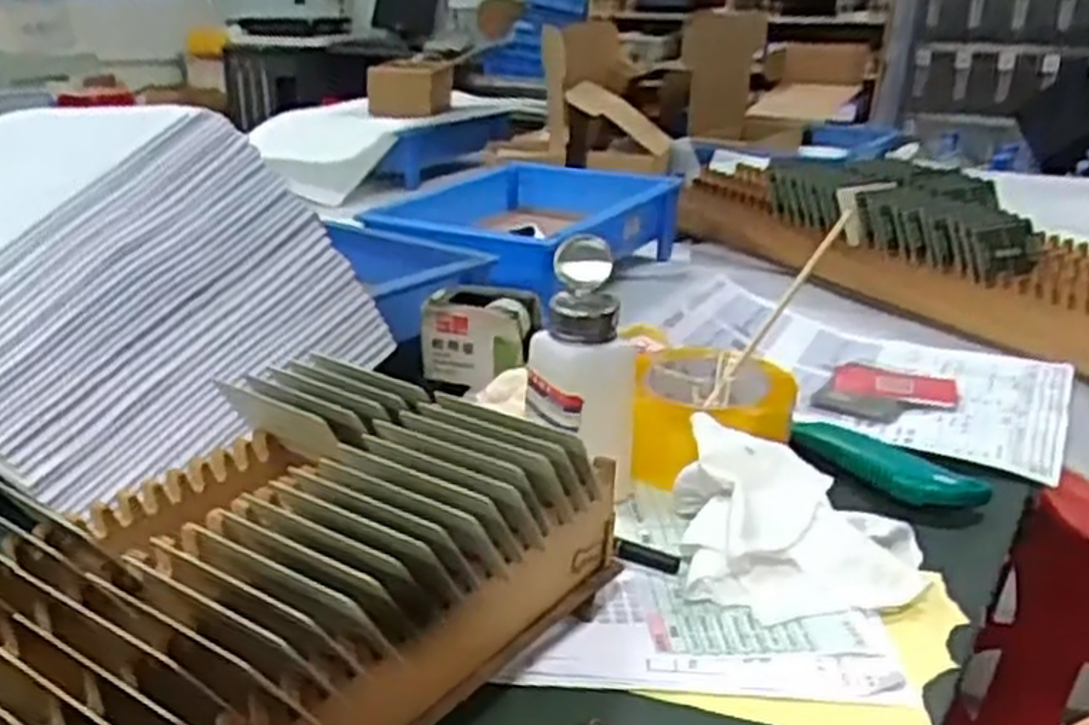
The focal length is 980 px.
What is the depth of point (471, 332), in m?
0.69
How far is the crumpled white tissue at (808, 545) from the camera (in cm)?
53.2
